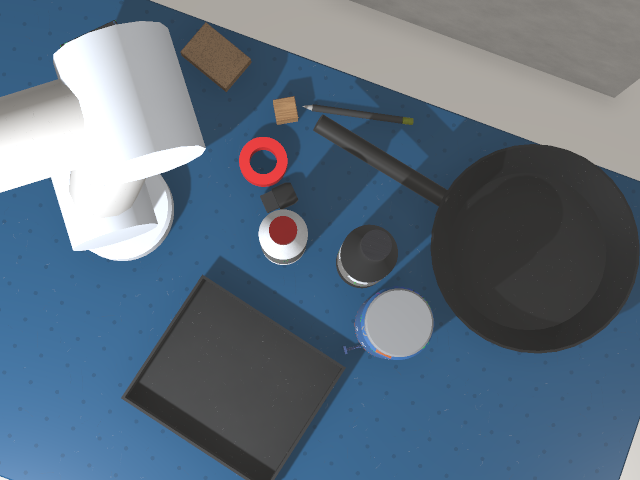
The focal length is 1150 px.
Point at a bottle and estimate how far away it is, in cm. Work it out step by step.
Pixel: (366, 256)
Opposite edges: (346, 237), (385, 276)
Size in pixels = sqrt((385 - 346)**2 + (276 - 237)**2) = 55 px
Real size ~ 5.7 cm
Distance = focal length * real size / size in pixels = 1150 * 5.7 / 55 = 119.2 cm
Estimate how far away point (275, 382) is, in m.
1.325
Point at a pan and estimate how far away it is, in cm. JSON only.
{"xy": [523, 242], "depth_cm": 134.8}
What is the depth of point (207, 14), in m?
2.212
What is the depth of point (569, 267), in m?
1.347
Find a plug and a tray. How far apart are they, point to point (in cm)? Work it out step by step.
Plug: pixel (279, 197), depth ~ 133.1 cm
Tray: pixel (233, 382), depth ~ 132.4 cm
Gap in the image plane ~ 22.1 cm
Depth gap = 133.1 - 132.4 = 0.7 cm
Total distance = sqrt(gap in the image plane**2 + depth gap**2) = sqrt(22.1**2 + 0.7**2) = 22.1 cm
